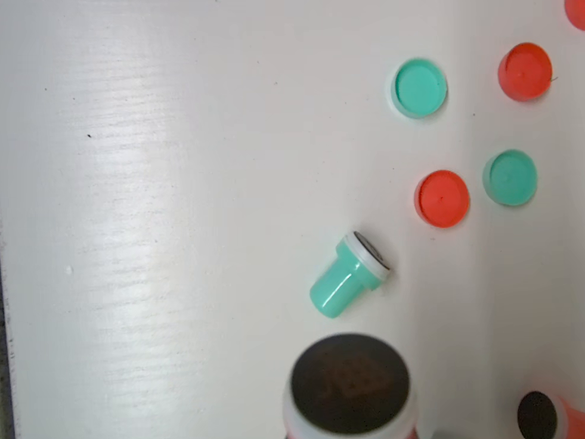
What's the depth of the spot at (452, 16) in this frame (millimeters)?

193 mm

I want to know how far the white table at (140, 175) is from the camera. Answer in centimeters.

19.4 cm

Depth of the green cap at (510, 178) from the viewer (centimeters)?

19.1 cm

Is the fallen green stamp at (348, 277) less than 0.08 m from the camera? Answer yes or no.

No

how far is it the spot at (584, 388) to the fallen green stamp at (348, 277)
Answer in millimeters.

145 mm

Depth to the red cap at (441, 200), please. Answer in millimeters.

192 mm

